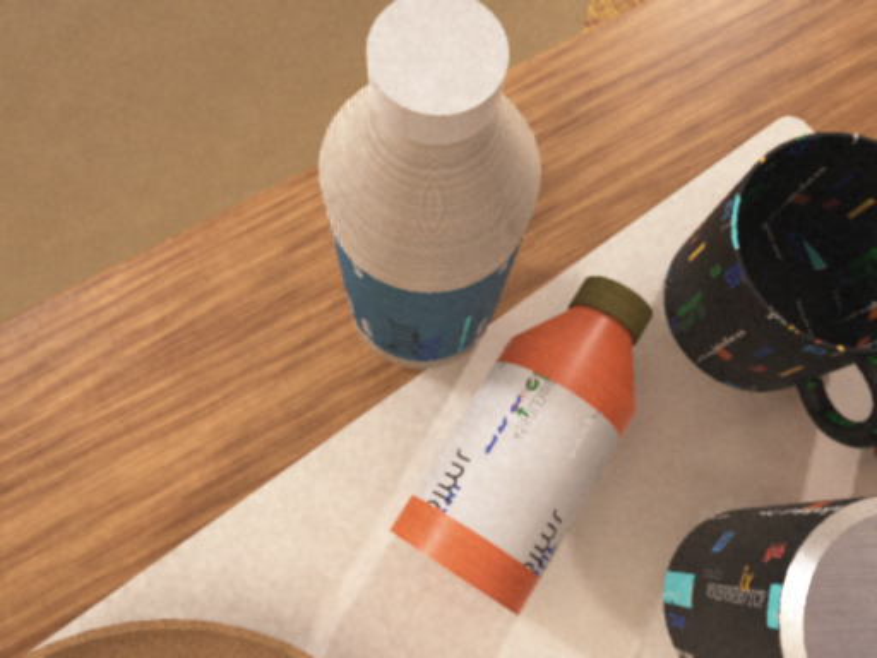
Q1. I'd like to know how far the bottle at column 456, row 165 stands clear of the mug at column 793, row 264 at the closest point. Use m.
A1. 0.072

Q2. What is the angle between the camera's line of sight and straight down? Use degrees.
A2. 15

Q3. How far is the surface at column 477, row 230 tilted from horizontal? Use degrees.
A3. 64

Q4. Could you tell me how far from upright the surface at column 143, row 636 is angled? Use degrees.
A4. 44

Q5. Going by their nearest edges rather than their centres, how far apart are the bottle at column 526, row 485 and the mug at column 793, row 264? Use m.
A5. 0.016

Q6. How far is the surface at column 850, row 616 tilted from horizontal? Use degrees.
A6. 0

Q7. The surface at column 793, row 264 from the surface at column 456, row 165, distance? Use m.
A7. 0.222

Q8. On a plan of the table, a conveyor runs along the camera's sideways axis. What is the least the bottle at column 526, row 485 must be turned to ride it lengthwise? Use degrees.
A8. 58

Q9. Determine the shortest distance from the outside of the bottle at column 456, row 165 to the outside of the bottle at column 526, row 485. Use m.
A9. 0.011

